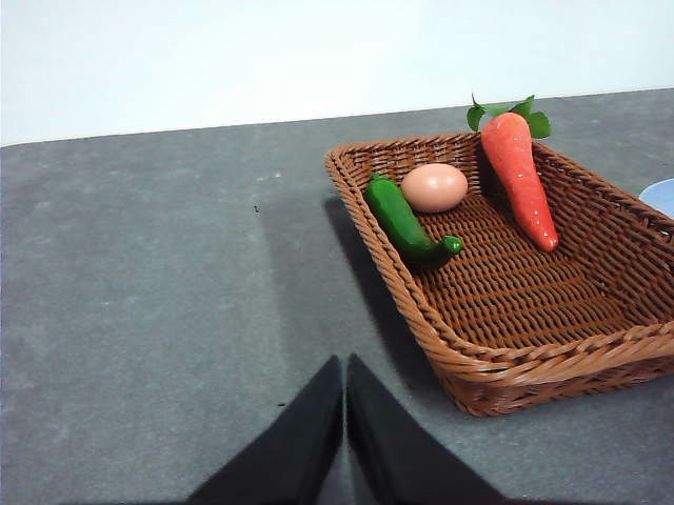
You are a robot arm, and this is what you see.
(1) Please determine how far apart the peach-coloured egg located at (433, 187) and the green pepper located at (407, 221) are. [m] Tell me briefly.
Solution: Around 0.062 metres.
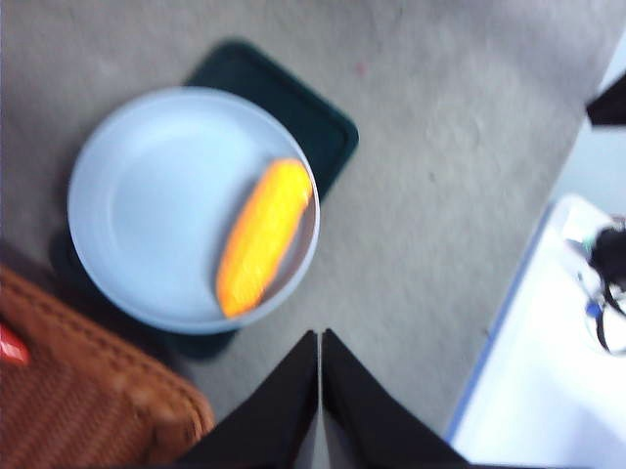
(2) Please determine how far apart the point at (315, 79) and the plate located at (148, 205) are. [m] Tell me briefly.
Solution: Around 0.211 metres.
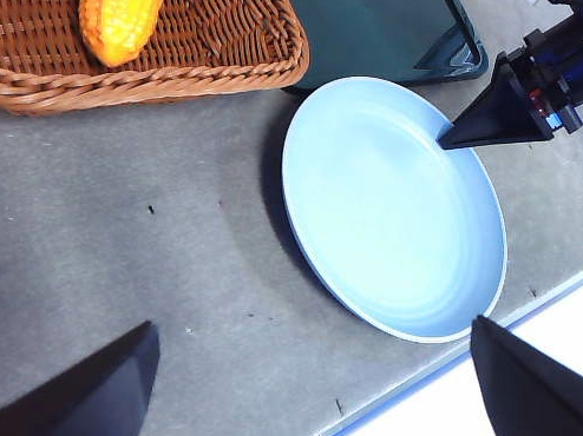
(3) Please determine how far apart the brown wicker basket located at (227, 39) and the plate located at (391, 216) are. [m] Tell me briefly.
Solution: Around 0.172 metres.
